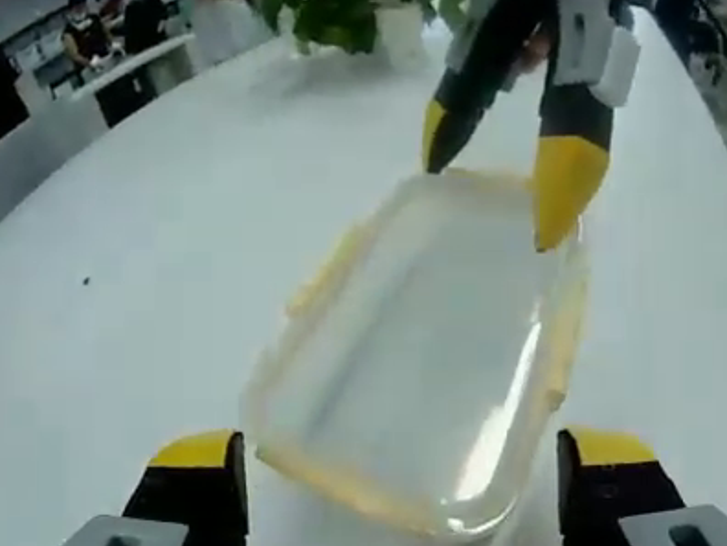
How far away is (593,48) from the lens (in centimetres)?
11.2

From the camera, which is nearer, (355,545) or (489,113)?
(355,545)

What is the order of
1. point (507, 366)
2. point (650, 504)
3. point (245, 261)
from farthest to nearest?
point (245, 261) → point (507, 366) → point (650, 504)

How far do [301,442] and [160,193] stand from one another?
0.375m

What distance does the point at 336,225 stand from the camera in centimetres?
31.9

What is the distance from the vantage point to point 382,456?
18.0 centimetres

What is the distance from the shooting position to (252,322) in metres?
0.261

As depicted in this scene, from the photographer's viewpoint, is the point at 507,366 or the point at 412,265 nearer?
the point at 507,366

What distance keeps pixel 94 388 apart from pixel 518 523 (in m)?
0.297

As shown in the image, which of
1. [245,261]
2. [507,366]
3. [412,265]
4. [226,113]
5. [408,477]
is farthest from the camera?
[226,113]

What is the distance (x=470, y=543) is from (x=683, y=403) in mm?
139

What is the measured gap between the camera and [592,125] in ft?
0.408

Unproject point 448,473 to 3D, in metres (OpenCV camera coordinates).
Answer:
(0.039, 0.097, 0.168)

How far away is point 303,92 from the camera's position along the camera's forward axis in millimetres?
585

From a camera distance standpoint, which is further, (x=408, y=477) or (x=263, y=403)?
(x=263, y=403)

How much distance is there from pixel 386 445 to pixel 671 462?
0.152 metres

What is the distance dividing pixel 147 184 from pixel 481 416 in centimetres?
49.3

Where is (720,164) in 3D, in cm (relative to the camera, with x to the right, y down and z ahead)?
(39.2, -11.5, 28.2)

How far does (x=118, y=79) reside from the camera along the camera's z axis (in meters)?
2.517

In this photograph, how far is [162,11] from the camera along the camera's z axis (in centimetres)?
304.7

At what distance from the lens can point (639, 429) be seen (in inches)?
6.09

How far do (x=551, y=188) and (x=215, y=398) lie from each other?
0.218m

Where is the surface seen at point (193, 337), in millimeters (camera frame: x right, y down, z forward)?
(-123, 47, 262)
